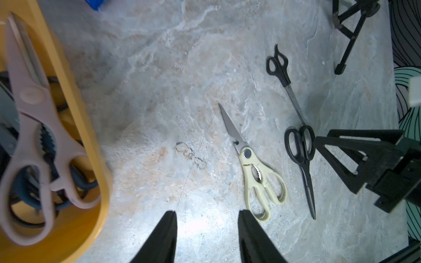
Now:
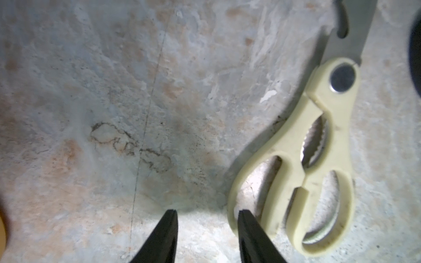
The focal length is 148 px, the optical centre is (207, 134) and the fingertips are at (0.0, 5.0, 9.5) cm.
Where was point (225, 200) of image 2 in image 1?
[225, 187]
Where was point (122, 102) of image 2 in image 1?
[192, 135]
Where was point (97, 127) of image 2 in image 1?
[179, 143]
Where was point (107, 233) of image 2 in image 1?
[166, 201]
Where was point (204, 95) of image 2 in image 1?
[224, 139]
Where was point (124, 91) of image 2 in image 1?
[194, 131]
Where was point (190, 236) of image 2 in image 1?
[207, 204]
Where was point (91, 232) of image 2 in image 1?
[157, 199]
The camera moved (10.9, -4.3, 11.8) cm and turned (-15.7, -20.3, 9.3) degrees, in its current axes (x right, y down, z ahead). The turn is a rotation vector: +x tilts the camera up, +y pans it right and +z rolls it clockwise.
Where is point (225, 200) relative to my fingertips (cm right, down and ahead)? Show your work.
Same point in image 1: (225, 187)
Lens distortion: small
Corrected for the turn = (225, 187) rotated by (15.7, 20.3, -9.3) degrees = (286, 140)
Disparity in x = 286 - 225 = 61 px
Pixels from centre = 286 - 207 = 79 px
Depth = (focal length * move right - pixels from centre * move ahead) / disparity = (148 * 10.9 - 79 * 11.8) / 61 = (1613.2 - 932.2) / 61 = 681 / 61 = 11.2 cm
Right of the camera ~ 1.3 cm
Down from the camera ~ 4.7 cm
From the fingertips = (right, down, depth) - fingertips = (1.3, 4.7, 11.2) - (0.0, 5.0, 9.5) = (1.3, -0.3, 1.7) cm
Would closing now pinch that exact spot? no
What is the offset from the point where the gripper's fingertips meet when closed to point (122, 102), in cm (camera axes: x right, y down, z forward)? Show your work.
Same point in image 1: (192, 135)
Lens distortion: small
Corrected for the turn = (192, 135) rotated by (15.7, 20.3, -9.3) degrees = (243, 91)
Disparity in x = 243 - 122 = 121 px
Pixels from centre = 243 - 207 = 36 px
Depth = (focal length * move right - pixels from centre * move ahead) / disparity = (148 * 10.9 - 36 * 11.8) / 121 = (1613.2 - 424.8) / 121 = 1188.4 / 121 = 9.8 cm
Right of the camera = (x - centre x) * depth / focal length = (122 - 207) * 9.8 / 148 = -5.6 cm
Down from the camera = (y - centre y) * depth / focal length = (102 - 134) * 9.8 / 148 = -2.1 cm
From the fingertips = (right, down, depth) - fingertips = (-5.6, -2.1, 9.8) - (0.0, 5.0, 9.5) = (-5.6, -7.1, 0.3) cm
Would closing now pinch that exact spot? no
